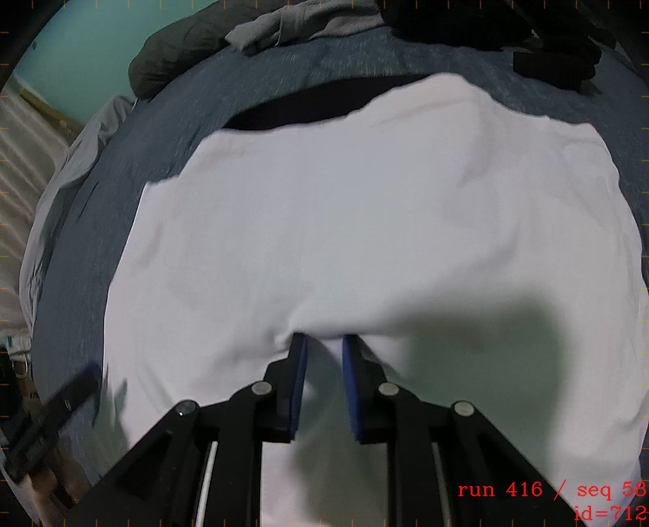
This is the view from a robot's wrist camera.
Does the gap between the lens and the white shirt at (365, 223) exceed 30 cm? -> no
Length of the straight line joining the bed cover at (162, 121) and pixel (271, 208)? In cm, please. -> 49.0
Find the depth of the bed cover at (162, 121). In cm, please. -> 37.6
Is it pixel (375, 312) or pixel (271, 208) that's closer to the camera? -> pixel (375, 312)
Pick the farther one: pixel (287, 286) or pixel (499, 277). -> pixel (287, 286)
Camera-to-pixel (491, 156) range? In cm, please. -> 10.7
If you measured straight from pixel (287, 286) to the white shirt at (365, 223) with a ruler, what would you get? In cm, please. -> 5.1
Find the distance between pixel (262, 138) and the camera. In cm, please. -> 16.9
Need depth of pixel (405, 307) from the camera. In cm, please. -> 10.4
